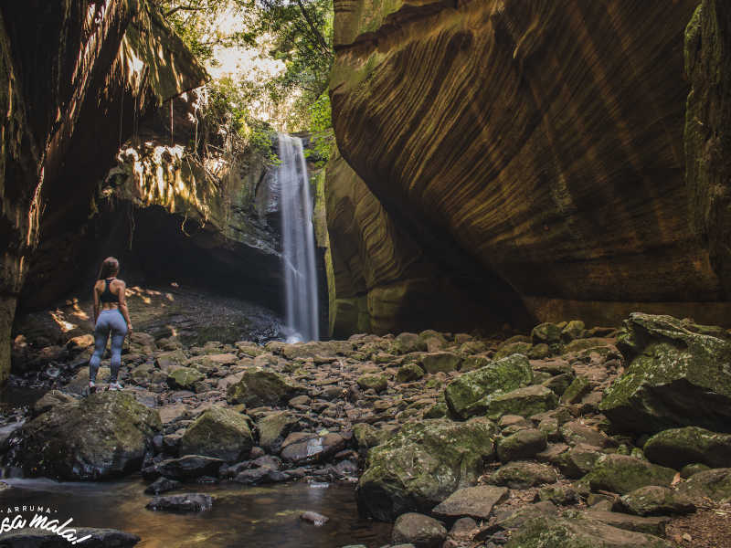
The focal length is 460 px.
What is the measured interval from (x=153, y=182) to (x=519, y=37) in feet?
40.0

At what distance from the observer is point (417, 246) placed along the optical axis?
1137 cm

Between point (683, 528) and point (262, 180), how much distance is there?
1945 cm

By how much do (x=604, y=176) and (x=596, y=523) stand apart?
187 inches

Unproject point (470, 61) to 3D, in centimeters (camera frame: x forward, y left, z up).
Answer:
(668, -153, 309)

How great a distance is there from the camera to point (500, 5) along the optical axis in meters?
5.81

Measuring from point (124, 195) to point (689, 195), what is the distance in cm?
1404

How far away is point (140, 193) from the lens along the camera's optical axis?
14122 millimetres

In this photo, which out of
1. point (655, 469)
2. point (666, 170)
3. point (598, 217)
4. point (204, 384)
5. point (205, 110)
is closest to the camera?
point (655, 469)

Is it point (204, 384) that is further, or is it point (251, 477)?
point (204, 384)

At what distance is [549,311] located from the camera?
7966 mm

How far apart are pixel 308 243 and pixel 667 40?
17.1 m

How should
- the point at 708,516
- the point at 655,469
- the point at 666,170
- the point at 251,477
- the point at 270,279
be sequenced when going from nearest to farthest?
the point at 708,516 → the point at 655,469 → the point at 251,477 → the point at 666,170 → the point at 270,279

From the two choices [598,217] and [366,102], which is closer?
[598,217]

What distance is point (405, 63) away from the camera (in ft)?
25.7

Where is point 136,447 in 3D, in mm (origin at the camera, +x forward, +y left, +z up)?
(4464, 2164, -1650)

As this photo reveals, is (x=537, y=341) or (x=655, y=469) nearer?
(x=655, y=469)

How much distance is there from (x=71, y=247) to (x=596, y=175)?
1191cm

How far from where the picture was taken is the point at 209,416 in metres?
4.65

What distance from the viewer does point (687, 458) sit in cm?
250

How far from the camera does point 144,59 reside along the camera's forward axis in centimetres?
907

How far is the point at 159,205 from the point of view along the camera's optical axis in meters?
14.6

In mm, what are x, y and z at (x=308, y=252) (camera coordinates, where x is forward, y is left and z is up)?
(20464, 2495, 943)
